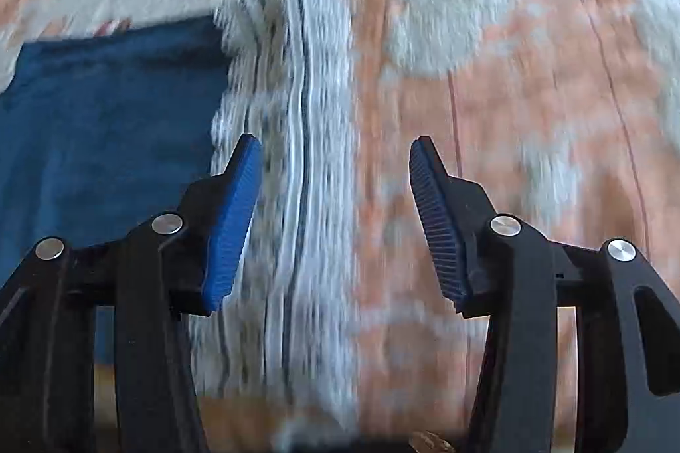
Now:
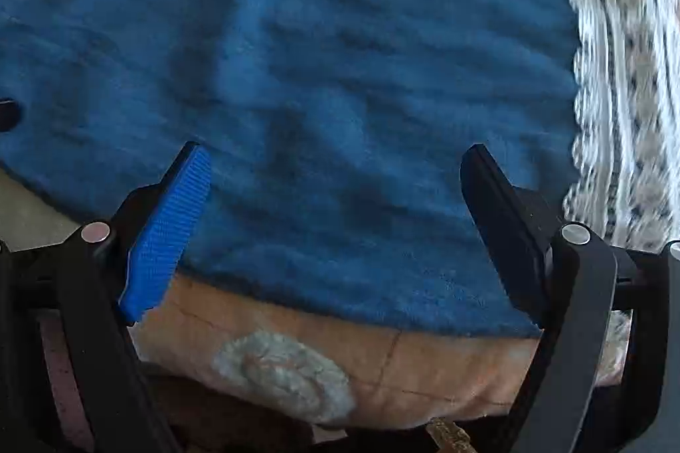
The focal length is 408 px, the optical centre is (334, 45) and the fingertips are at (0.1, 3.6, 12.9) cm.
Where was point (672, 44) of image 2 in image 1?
[321, 107]
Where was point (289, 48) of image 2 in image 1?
[62, 212]
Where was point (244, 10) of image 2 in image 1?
[44, 191]
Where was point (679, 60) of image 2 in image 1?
[338, 118]
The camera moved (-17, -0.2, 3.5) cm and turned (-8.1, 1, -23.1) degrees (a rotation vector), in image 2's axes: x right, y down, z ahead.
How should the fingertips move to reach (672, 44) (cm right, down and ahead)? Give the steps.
Same point in image 1: (321, 107)
Lens distortion: too large to triangulate
Depth by eye ≈ 14.2 cm
Right of the camera ≈ 15.8 cm
Down from the camera ≈ 0.0 cm
From the fingertips = (right, down, depth) - fingertips = (15.8, 0.0, 14.2) - (0.1, 3.6, 12.9) = (15.7, -3.6, 1.3) cm
Between the fingers? no
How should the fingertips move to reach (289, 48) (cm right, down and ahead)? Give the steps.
Same point in image 1: (62, 212)
Lens distortion: too large to triangulate
Depth by eye ≈ 16.1 cm
Right of the camera = (x - centre x) · depth / focal length = (289 - 334) · 16.1 / 408 = -1.8 cm
Down from the camera = (y - centre y) · depth / focal length = (48 - 45) · 16.1 / 408 = 0.1 cm
From the fingertips = (right, down, depth) - fingertips = (-1.8, 0.1, 16.1) - (0.1, 3.6, 12.9) = (-1.9, -3.5, 3.2) cm
Between the fingers? no
